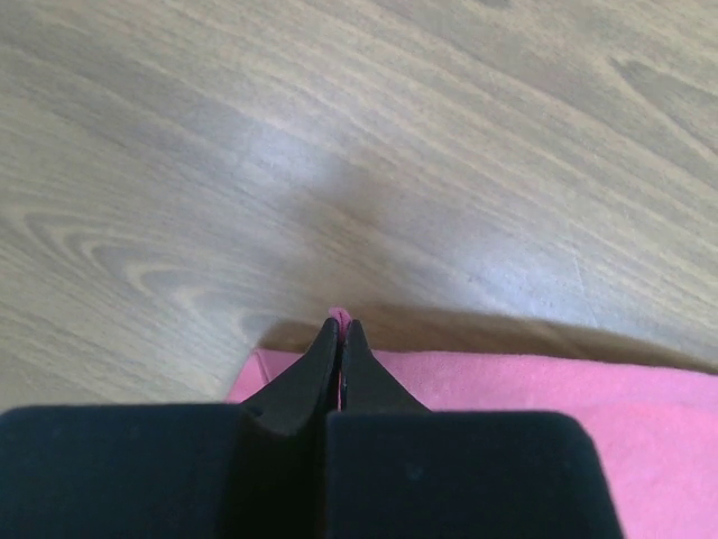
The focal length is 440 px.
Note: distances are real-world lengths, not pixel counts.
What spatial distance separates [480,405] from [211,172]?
6.05 inches

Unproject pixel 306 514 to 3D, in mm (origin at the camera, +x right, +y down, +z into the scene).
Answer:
(-8, 35, 64)

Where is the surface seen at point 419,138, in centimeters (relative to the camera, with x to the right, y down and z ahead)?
(2.3, -5.6, 18.0)

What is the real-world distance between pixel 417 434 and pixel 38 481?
2.7cm

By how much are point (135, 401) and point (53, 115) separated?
122 millimetres

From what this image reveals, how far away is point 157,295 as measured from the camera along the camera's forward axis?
0.18 metres

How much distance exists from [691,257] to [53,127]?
0.902 feet

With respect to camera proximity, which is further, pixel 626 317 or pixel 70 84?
pixel 626 317

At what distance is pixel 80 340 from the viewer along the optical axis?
0.18 m

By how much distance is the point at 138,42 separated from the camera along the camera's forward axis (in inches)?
6.61

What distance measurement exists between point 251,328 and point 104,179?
8.4 centimetres

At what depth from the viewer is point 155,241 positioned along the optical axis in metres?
0.18

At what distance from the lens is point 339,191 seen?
0.18 metres

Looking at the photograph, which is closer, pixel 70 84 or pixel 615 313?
pixel 70 84

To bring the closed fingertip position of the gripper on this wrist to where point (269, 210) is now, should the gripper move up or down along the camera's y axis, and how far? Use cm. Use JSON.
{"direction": "up", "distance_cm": 4.5}

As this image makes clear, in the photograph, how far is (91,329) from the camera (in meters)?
0.18

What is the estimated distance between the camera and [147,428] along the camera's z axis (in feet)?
0.11

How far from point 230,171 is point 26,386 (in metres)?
0.13

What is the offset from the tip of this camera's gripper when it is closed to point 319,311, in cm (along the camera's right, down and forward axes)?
(-1.2, -0.3, 4.0)

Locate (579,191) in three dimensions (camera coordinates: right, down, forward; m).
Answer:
(0.093, -0.036, 0.187)

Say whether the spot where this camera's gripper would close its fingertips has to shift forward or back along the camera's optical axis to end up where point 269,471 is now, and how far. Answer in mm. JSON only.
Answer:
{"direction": "back", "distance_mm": 101}

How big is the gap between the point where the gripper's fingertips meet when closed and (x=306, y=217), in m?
0.06

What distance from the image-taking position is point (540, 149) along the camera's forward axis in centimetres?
18.3

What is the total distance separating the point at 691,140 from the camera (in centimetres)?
18.6
